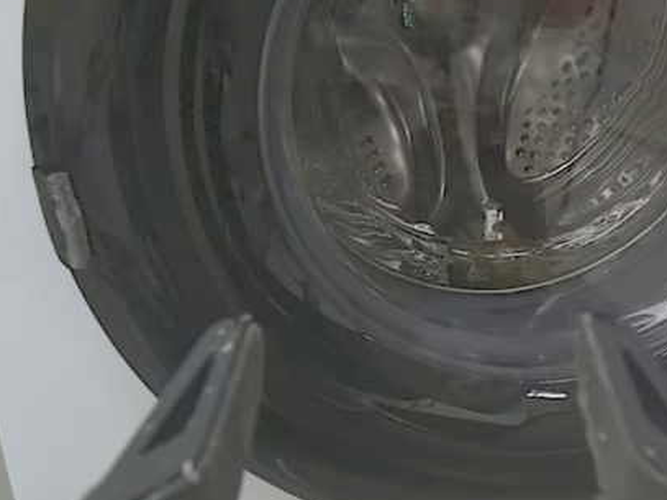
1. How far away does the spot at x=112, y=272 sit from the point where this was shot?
around 41.0cm
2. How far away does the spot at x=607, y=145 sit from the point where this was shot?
around 47.1cm
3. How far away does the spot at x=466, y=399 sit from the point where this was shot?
around 48.0cm
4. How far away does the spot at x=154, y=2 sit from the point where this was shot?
around 36.8cm
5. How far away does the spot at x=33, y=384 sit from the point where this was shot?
around 47.0cm
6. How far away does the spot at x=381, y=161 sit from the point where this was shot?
around 46.6cm
